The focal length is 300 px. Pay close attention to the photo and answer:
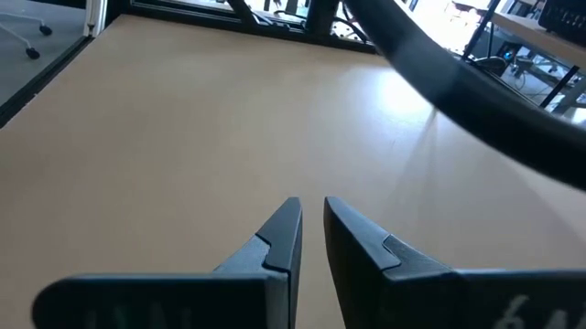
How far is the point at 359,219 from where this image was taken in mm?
85

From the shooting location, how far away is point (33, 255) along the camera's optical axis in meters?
0.188

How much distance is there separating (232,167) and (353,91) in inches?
10.25

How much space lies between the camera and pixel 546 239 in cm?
29.0

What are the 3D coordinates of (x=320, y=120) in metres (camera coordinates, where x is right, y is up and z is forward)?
(0.036, 0.058, 0.379)

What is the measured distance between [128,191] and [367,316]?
230 mm

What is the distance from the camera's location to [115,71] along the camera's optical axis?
1.233ft

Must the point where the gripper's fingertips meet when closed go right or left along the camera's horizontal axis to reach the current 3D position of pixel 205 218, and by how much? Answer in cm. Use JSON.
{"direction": "left", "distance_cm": 8.0}

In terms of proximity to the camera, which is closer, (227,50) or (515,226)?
(515,226)

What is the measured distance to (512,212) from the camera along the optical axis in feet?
1.024

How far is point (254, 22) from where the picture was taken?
55.0 cm

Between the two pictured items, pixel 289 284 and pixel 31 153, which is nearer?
pixel 289 284

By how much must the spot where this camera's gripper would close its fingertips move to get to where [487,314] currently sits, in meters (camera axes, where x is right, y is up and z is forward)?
(0.013, 0.000, -0.073)

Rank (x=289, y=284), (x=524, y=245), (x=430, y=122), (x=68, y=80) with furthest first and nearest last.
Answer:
(x=430, y=122)
(x=68, y=80)
(x=524, y=245)
(x=289, y=284)

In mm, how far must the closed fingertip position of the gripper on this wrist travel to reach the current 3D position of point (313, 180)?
183

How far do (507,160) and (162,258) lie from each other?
16.82 inches

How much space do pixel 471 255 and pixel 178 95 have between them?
354 mm

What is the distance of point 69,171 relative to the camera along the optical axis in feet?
0.803

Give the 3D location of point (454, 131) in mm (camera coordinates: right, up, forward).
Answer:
(234, 50, 427)

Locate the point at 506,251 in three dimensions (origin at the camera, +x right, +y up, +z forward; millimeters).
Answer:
(196, -79, 269)

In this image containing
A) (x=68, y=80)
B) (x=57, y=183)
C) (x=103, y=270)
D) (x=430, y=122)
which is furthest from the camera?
(x=430, y=122)

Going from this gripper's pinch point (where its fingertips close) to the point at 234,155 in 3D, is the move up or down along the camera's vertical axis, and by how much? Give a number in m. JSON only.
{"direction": "up", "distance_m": 0.028}

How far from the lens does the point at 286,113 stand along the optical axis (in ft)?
1.229

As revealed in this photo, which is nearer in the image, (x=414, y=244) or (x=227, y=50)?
(x=414, y=244)

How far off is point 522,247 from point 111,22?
64.2 centimetres

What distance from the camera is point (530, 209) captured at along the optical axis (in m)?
0.322

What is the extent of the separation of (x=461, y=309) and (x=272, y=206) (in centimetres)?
22.3
